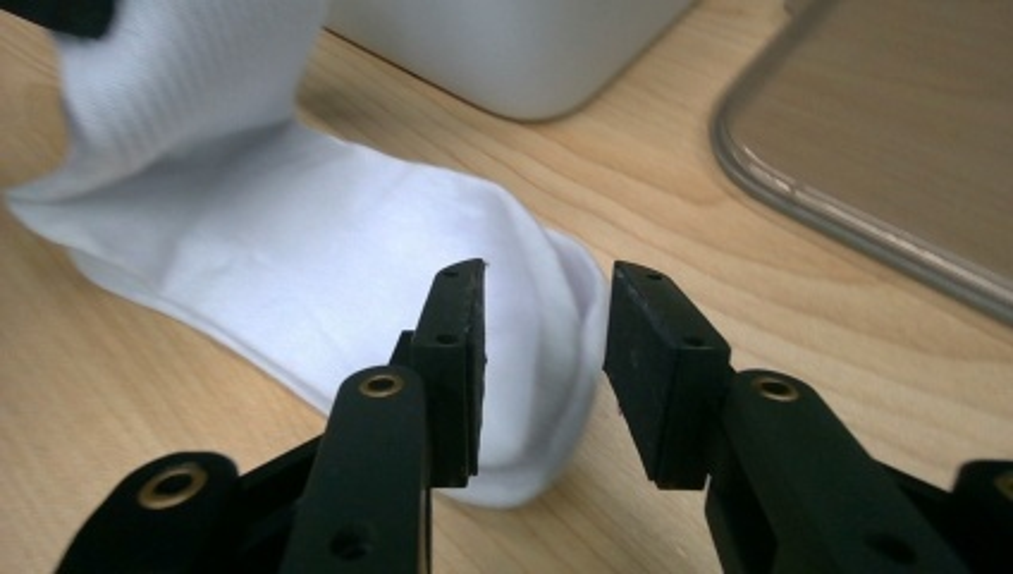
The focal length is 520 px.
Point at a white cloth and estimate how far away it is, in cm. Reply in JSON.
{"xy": [254, 226], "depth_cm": 18.0}
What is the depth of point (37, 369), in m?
0.16
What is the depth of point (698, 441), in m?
0.08
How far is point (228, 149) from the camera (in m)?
0.19
